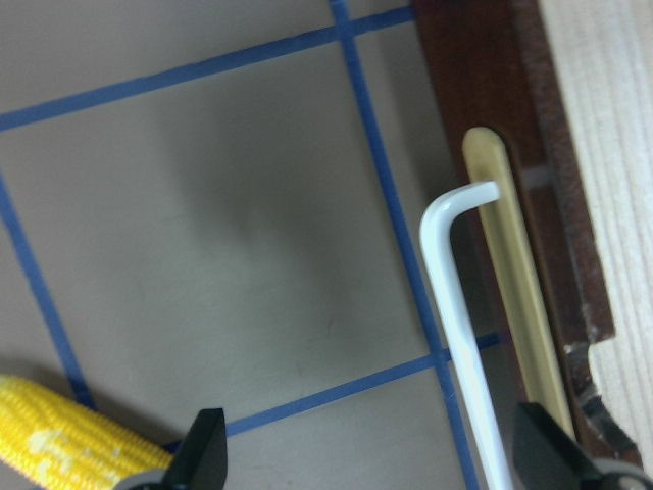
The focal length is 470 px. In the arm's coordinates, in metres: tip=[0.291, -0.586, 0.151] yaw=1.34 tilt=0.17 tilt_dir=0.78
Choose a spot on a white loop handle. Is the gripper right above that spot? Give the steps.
White loop handle: at (465, 198)
Going straight down, the gripper lands at: (312, 284)
Offset right in the picture ≈ 0.060 m
Offset up in the picture ≈ 0.067 m
Picture right, in the arm's axes = (cos(yaw), sin(yaw)) = (cos(1.34), sin(1.34)) = (0.229, 0.973)
Picture up, in the arm's axes = (-sin(yaw), cos(yaw)) = (-0.973, 0.229)
Move = offset right × picture right + offset up × picture up = 0.060 × (0.229, 0.973) + 0.067 × (-0.973, 0.229) = (-0.051, 0.074) m
New position = tip + move = (0.291, -0.586) + (-0.051, 0.074) = (0.240, -0.512) m
Distance to move = √((-0.051)² + 0.074²) = 0.090 m
Lined up (within 0.02 m)? 0.090 ≥ 0.02, so no
